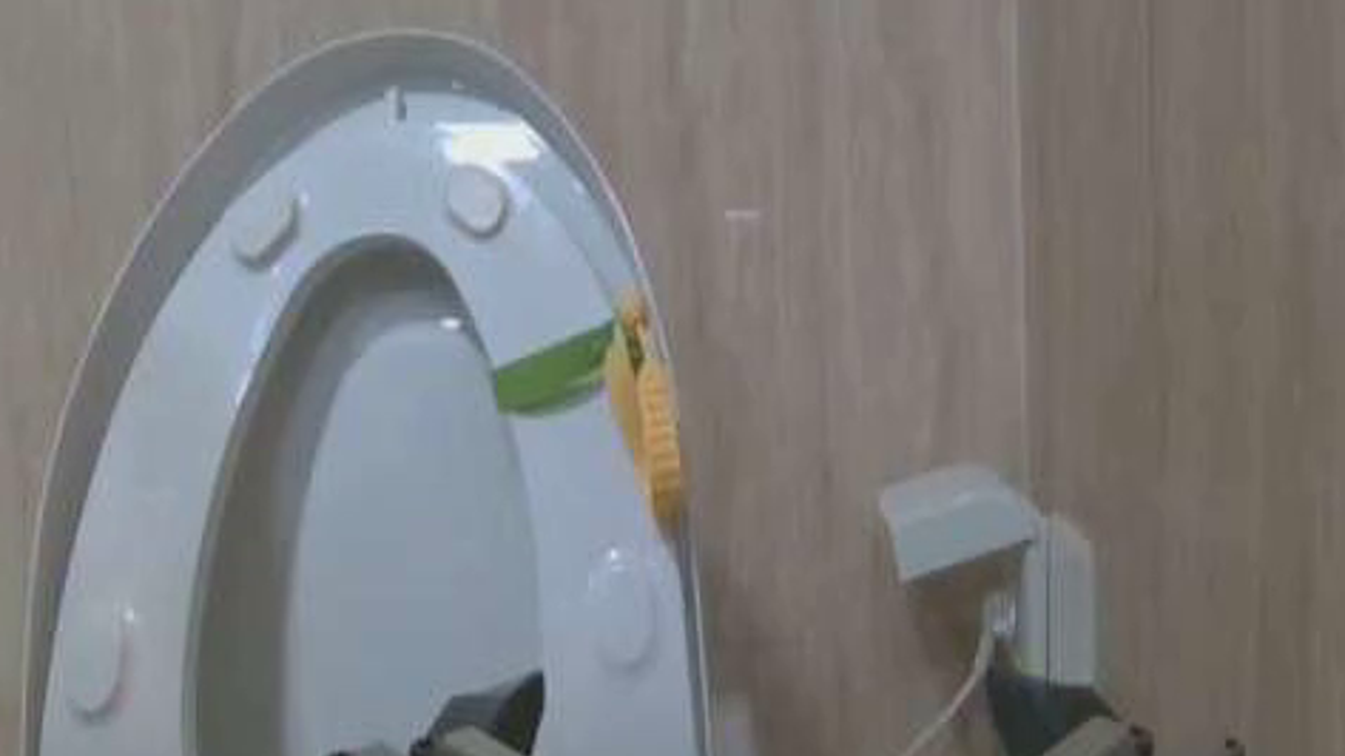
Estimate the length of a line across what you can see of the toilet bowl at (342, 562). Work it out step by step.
True span: about 37.9 cm
Opposite edges: (34, 550), (691, 577)
Span in pixels = sqrt((691 - 34)^2 + (577 - 550)^2) = 658 px
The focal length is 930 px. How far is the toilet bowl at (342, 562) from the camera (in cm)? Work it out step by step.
Distance = focal length * true span / span in pixels = 930 * 37.9 / 658 = 53.6 cm
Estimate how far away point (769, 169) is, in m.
0.836
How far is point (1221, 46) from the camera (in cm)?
50.6
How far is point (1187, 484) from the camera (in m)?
0.553
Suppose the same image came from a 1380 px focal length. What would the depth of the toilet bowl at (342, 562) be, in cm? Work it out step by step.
Distance = focal length * true span / span in pixels = 1380 * 37.9 / 658 = 79.5 cm
